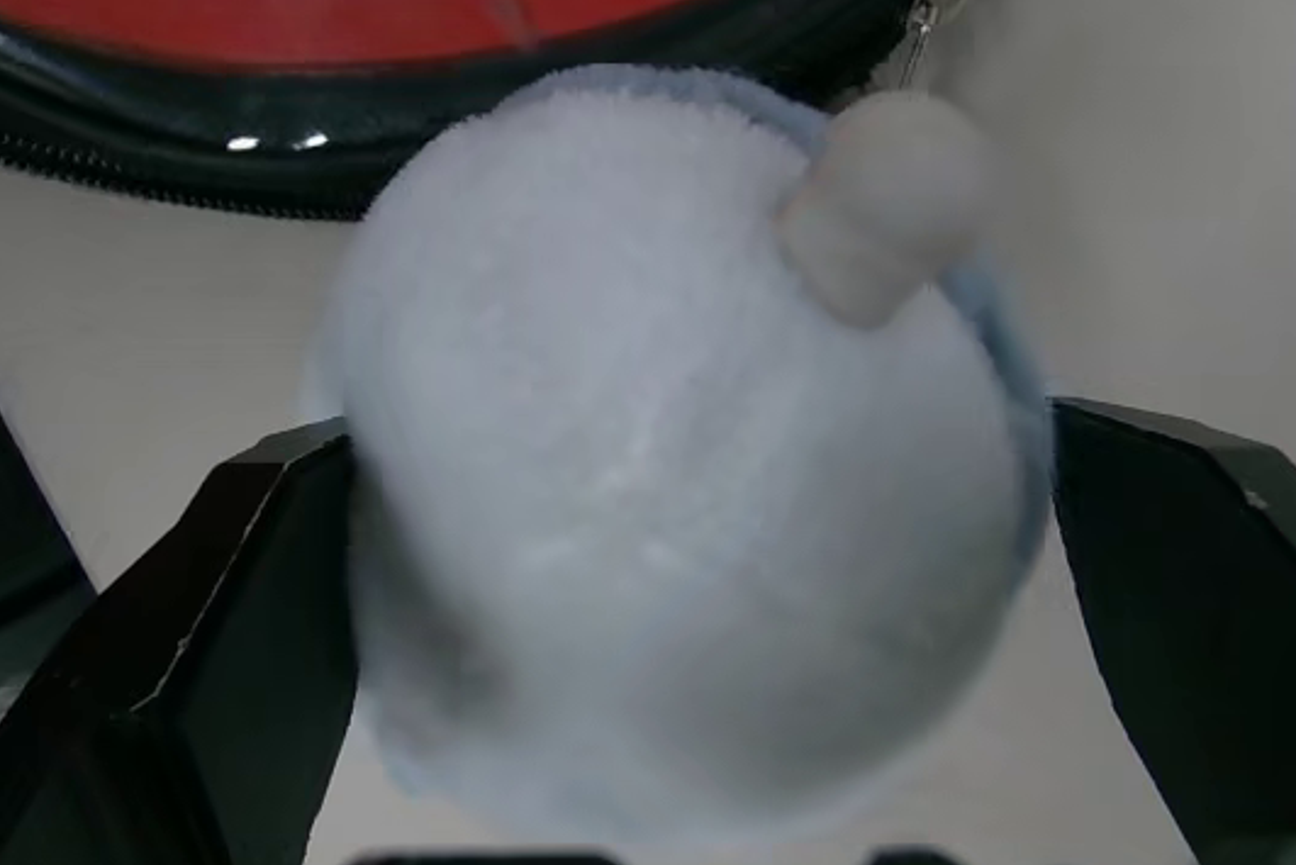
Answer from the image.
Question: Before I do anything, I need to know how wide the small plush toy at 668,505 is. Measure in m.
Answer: Roughly 0.066m.

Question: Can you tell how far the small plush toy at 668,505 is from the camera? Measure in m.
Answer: About 0.072m.

